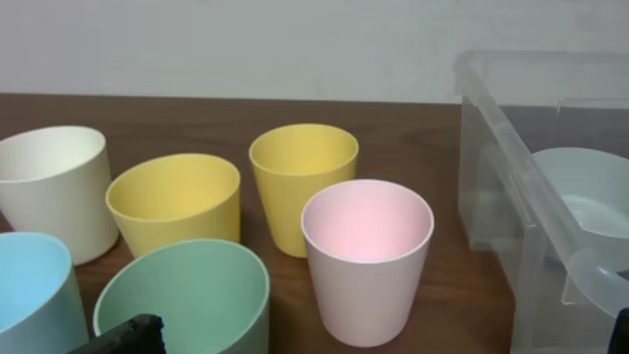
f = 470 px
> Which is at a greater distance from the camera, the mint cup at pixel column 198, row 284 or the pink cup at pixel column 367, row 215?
the pink cup
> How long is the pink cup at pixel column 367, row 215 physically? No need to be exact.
about 10 cm
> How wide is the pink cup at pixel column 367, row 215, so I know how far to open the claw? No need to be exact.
about 6 cm
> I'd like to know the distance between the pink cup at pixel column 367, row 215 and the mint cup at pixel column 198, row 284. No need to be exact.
about 11 cm
